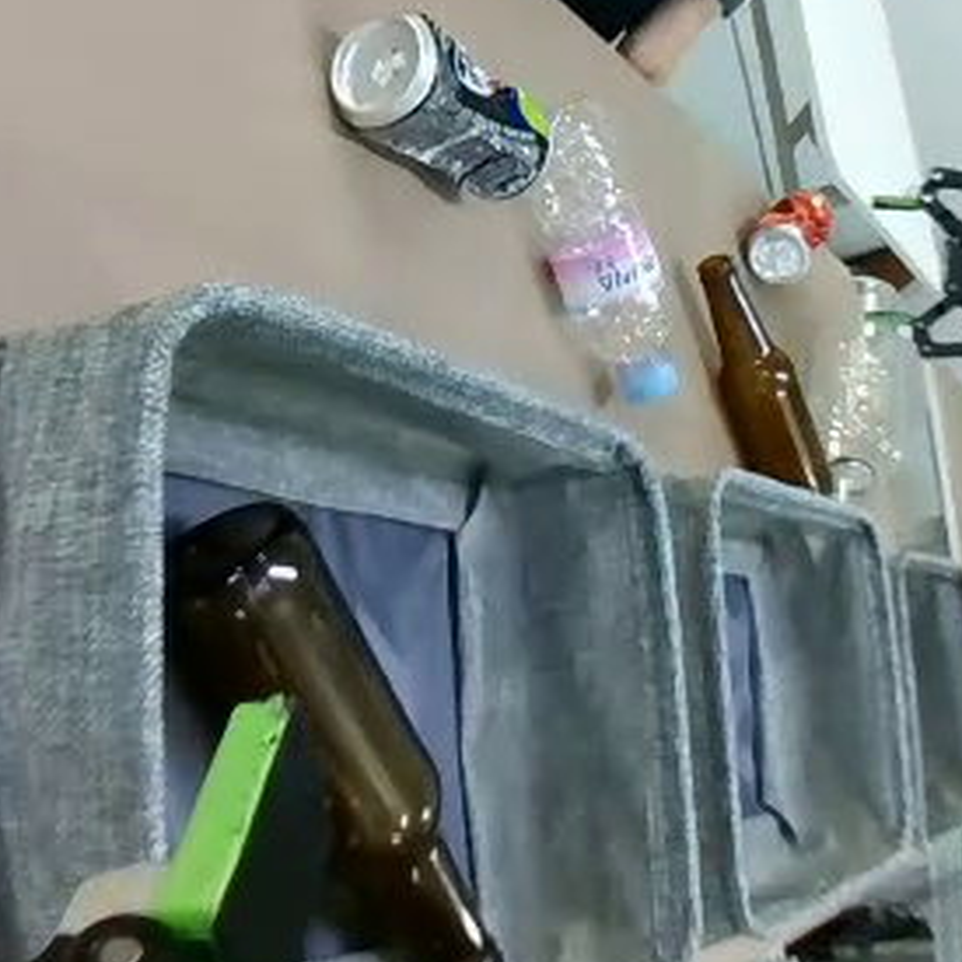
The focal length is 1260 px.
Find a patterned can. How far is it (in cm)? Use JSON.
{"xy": [411, 85], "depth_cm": 50.0}
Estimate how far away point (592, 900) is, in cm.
48.1
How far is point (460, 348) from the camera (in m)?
0.581
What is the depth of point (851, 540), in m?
0.785
